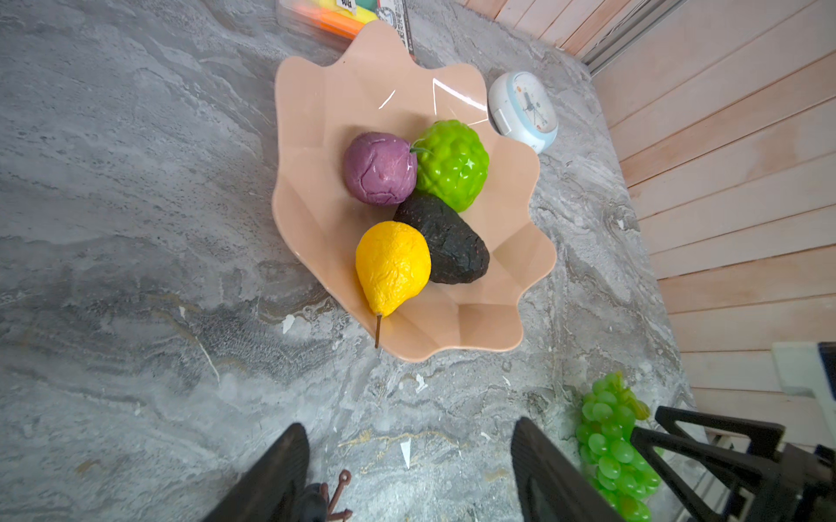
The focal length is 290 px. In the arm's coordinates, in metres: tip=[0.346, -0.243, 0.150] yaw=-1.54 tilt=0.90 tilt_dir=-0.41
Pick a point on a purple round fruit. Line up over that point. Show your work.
Purple round fruit: at (379, 160)
Going straight down, the gripper lands at: (313, 404)
Gap right in the image ≈ 0.016 m
Gap up in the image ≈ 0.154 m
Image right, in the arm's axes = (cos(yaw), sin(yaw)) = (cos(-1.54), sin(-1.54)) = (0.031, -1.000)
Image up, in the arm's axes = (-sin(yaw), cos(yaw)) = (1.000, 0.031)
Move = gap right · image right + gap up · image up = 0.016 · (0.031, -1.000) + 0.154 · (1.000, 0.031) = (0.154, -0.011) m
New position = tip + move = (0.346, -0.243) + (0.154, -0.011) = (0.500, -0.254) m
Distance to move = √(0.154² + (-0.011)²) = 0.154 m
Lined up already (within 0.02 m)? 0.154 ≥ 0.02, so no
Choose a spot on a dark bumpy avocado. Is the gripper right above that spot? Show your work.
Dark bumpy avocado: at (460, 256)
Going straight down, the gripper lands at: (313, 404)
Gap right in the image ≈ 0.090 m
Gap up in the image ≈ 0.100 m
Image right, in the arm's axes = (cos(yaw), sin(yaw)) = (cos(-1.54), sin(-1.54)) = (0.031, -1.000)
Image up, in the arm's axes = (-sin(yaw), cos(yaw)) = (1.000, 0.031)
Move = gap right · image right + gap up · image up = 0.090 · (0.031, -1.000) + 0.100 · (1.000, 0.031) = (0.103, -0.087) m
New position = tip + move = (0.346, -0.243) + (0.103, -0.087) = (0.449, -0.330) m
Distance to move = √(0.103² + (-0.087)²) = 0.135 m
Lined up (within 0.02 m)? 0.135 ≥ 0.02, so no
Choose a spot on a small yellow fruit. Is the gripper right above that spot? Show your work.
Small yellow fruit: at (393, 251)
Going straight down, the gripper lands at: (313, 404)
Gap right in the image ≈ 0.024 m
Gap up in the image ≈ 0.086 m
Image right, in the arm's axes = (cos(yaw), sin(yaw)) = (cos(-1.54), sin(-1.54)) = (0.031, -1.000)
Image up, in the arm's axes = (-sin(yaw), cos(yaw)) = (1.000, 0.031)
Move = gap right · image right + gap up · image up = 0.024 · (0.031, -1.000) + 0.086 · (1.000, 0.031) = (0.087, -0.021) m
New position = tip + move = (0.346, -0.243) + (0.087, -0.021) = (0.433, -0.264) m
Distance to move = √(0.087² + (-0.021)²) = 0.089 m
Lined up (within 0.02 m)? 0.089 ≥ 0.02, so no
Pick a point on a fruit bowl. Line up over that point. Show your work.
Fruit bowl: at (372, 91)
Going straight down, the gripper lands at: (313, 404)
Gap right in the image ≈ 0.016 m
Gap up in the image ≈ 0.230 m
Image right, in the arm's axes = (cos(yaw), sin(yaw)) = (cos(-1.54), sin(-1.54)) = (0.031, -1.000)
Image up, in the arm's axes = (-sin(yaw), cos(yaw)) = (1.000, 0.031)
Move = gap right · image right + gap up · image up = 0.016 · (0.031, -1.000) + 0.230 · (1.000, 0.031) = (0.230, -0.009) m
New position = tip + move = (0.346, -0.243) + (0.230, -0.009) = (0.576, -0.252) m
Distance to move = √(0.230² + (-0.009)²) = 0.230 m
Lined up already (within 0.02 m)? 0.230 ≥ 0.02, so no
